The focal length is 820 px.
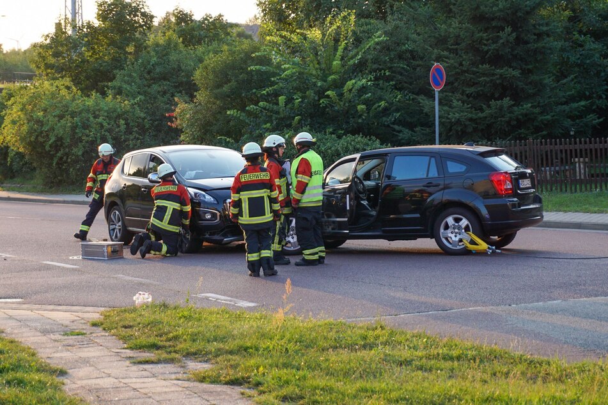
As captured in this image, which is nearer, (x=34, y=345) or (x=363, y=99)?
(x=34, y=345)

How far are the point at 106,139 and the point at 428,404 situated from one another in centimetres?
2969

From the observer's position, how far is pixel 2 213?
2342 cm

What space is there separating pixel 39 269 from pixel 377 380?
315 inches

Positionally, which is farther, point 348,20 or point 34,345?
point 348,20

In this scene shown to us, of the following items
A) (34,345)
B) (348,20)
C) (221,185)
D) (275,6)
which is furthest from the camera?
(275,6)

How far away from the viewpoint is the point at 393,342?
6.18 m

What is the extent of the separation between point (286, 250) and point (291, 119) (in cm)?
1345

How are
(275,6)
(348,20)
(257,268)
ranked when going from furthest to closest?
1. (275,6)
2. (348,20)
3. (257,268)

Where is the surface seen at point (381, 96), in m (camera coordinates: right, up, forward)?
(2.45, 3.34, 25.69)

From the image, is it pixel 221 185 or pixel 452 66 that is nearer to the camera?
pixel 221 185

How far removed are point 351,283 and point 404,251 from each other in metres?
3.32

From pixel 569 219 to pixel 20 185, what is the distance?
29078 mm

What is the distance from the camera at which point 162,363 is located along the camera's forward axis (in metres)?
5.82

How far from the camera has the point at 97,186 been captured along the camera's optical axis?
16.2 metres

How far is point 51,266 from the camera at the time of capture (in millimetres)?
12109

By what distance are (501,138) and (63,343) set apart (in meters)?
19.2

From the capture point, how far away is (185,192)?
12.5 metres

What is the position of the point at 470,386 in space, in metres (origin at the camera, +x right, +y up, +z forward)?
(0.98, -1.08, 4.81)

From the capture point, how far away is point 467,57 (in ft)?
78.3

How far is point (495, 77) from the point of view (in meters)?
23.2

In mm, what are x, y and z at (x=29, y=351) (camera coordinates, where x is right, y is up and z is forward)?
(-2008, -1088, 5996)

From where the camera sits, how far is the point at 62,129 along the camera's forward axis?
3225cm
